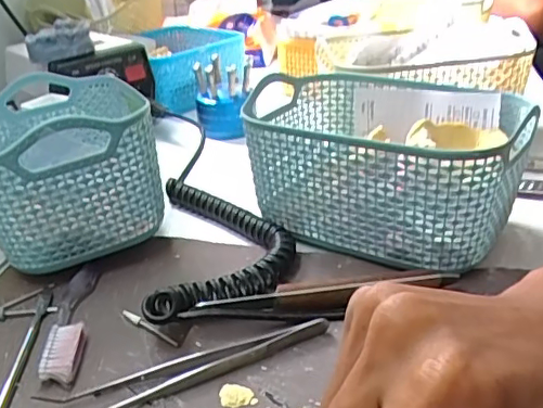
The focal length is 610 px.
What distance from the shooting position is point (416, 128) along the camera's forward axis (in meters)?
0.396

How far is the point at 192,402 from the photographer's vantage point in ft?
0.918

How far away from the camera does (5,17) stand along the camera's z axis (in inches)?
25.34

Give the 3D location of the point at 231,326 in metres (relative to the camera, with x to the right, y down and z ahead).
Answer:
(-0.021, 0.065, 0.320)

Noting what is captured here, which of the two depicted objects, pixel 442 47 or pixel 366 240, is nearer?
pixel 366 240

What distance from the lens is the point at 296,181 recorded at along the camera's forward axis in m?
0.371

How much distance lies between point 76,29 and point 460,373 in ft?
1.632

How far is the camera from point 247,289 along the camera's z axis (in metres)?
0.341

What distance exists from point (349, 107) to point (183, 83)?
0.753 ft

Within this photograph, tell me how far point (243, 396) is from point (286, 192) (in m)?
0.142

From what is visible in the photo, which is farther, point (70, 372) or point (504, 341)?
point (70, 372)

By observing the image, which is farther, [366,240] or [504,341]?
[366,240]

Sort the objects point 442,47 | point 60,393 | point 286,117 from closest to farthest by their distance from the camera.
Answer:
point 60,393, point 286,117, point 442,47

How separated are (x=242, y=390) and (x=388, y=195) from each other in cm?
13.4

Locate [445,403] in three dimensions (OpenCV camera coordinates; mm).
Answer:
(44, 50, 155)

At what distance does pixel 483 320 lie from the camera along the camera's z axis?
18.6 cm

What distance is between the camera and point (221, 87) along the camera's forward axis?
0.572m

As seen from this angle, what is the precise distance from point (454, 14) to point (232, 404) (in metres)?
0.553

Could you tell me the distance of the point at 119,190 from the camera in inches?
13.94

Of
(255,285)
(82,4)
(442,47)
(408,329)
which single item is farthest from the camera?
(82,4)

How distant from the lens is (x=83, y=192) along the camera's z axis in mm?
344

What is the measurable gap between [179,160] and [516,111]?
0.987 feet

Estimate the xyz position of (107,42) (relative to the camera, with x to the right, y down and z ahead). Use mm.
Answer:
(-162, -160, 592)
